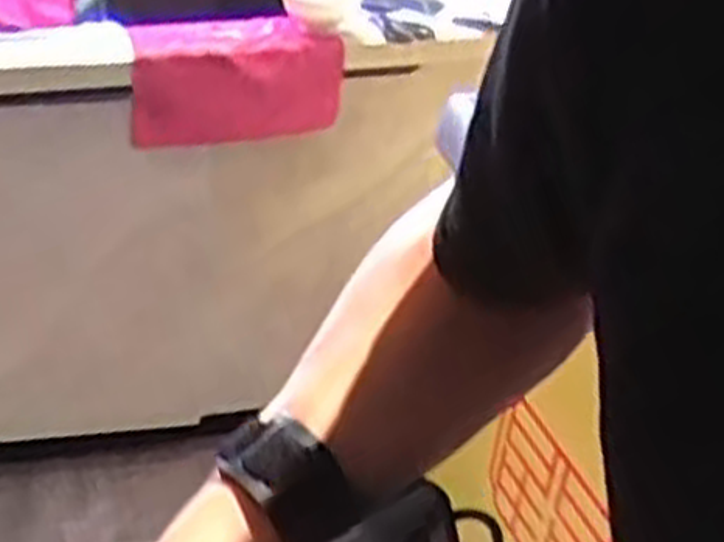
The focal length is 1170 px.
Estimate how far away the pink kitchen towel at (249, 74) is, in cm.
180.9
